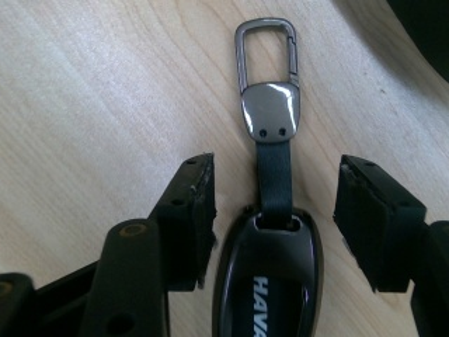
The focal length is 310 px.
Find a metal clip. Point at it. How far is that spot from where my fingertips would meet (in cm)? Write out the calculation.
Where the fingertips would meet: pixel (276, 186), depth ~ 11.2 cm
Metal clip: pixel (270, 97), depth ~ 10.6 cm
Forward = object depth - fingertip depth = 10.6 - 11.2 = -0.6 cm
Right of the fingertips ~ -0.3 cm
Down from the fingertips ~ -3.1 cm
Straight-line distance = sqrt(forward**2 + right**2 + down**2) = sqrt((-0.6)**2 + (-0.3)**2 + (-3.1)**2) = 3.2 cm
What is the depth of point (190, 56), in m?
0.112
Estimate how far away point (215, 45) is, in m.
0.111
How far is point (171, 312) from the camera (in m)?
0.133
